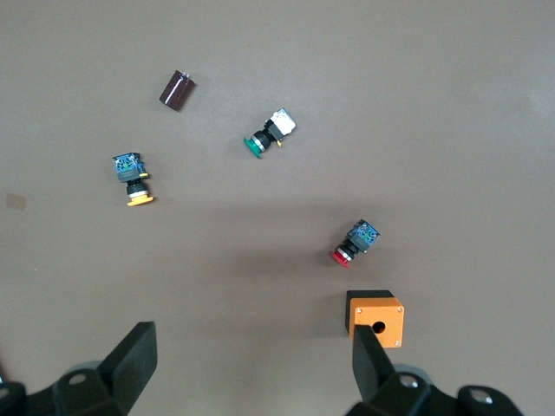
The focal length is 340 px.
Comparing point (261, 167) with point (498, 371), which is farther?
point (498, 371)

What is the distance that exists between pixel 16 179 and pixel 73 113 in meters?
0.14

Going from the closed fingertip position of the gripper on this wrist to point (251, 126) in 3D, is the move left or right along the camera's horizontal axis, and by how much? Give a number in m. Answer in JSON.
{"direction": "left", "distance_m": 0.034}

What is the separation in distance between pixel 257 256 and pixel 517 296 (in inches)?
18.22

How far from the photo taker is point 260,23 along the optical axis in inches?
19.45

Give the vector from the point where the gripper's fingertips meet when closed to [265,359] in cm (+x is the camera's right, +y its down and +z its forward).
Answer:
(-1.4, 20.8, 43.2)

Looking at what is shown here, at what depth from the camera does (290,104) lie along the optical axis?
51.7 centimetres

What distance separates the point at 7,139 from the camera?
51.7cm

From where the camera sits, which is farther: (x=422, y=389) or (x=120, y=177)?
(x=120, y=177)

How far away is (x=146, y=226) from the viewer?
54.8 cm

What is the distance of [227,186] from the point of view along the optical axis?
1.766ft

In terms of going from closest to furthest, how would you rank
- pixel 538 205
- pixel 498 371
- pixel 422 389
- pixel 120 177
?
pixel 422 389, pixel 120 177, pixel 538 205, pixel 498 371

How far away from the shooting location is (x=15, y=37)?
1.609 feet

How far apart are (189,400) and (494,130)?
2.299 feet

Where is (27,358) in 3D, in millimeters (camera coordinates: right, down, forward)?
(-444, 263, 586)

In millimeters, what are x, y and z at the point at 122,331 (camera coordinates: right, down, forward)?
(-274, 213, 581)

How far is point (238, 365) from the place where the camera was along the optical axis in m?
0.60

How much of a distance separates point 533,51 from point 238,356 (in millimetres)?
690

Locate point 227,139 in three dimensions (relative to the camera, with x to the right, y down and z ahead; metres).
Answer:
(-0.081, -0.110, 0.524)

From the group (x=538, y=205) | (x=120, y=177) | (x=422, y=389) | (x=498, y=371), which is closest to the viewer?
(x=422, y=389)

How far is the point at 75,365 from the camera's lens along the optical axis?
1.936 feet

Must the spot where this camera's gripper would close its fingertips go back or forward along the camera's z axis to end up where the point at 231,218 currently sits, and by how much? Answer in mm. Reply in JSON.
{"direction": "forward", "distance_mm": 385}

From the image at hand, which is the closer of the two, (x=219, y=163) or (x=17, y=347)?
(x=219, y=163)

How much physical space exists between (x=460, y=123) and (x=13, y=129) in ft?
2.29

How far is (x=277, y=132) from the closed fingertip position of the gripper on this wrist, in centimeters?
37.6

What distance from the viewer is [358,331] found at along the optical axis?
13.9 centimetres

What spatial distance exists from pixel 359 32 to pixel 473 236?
379mm
